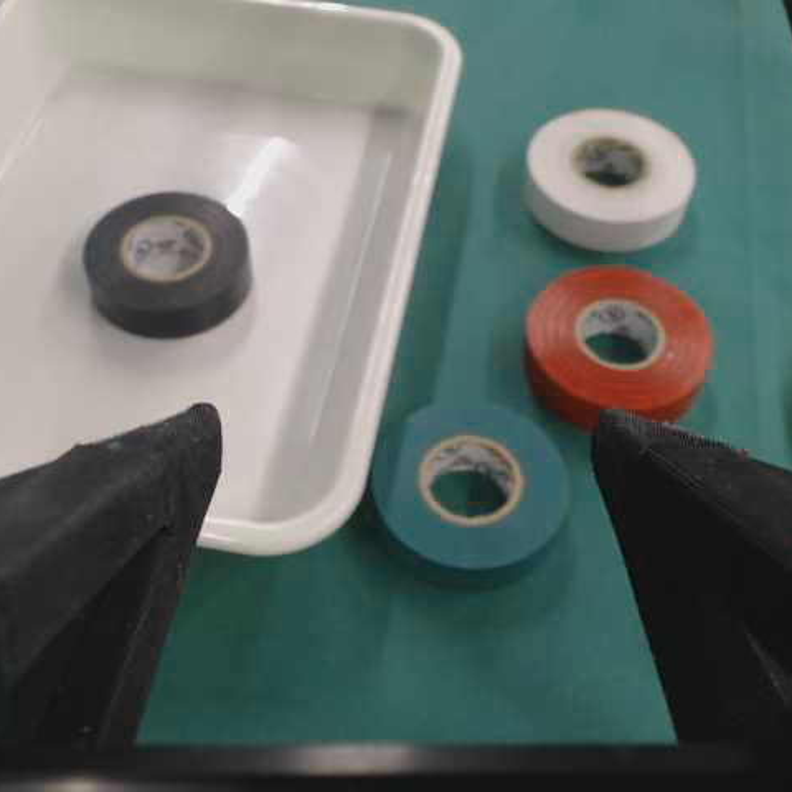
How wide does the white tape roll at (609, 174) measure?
My estimate is 7.4 centimeters.
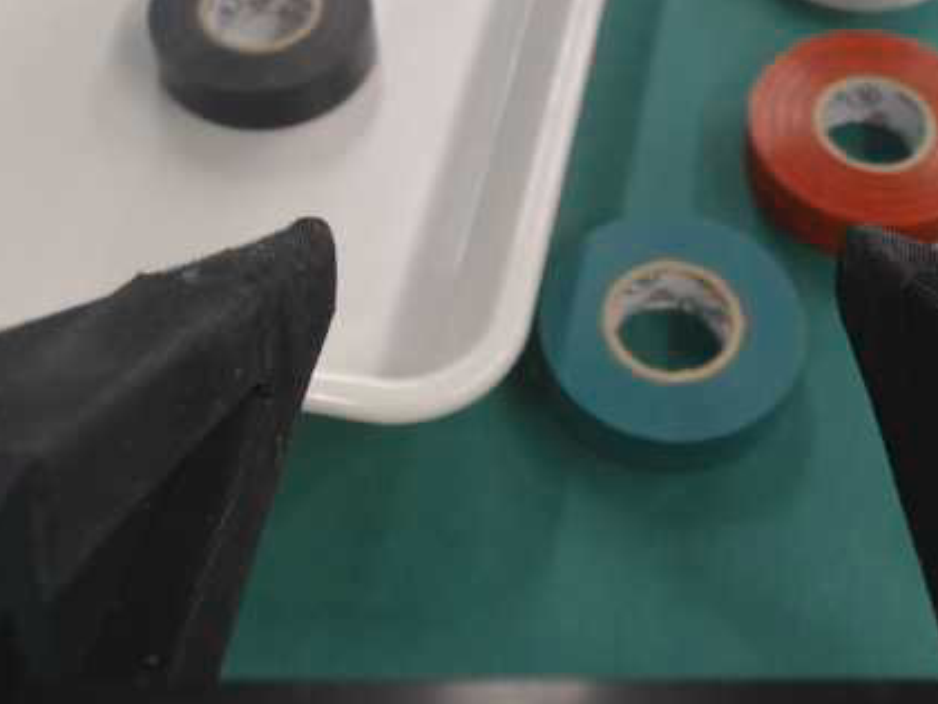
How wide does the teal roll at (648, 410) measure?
My estimate is 6.8 centimeters.
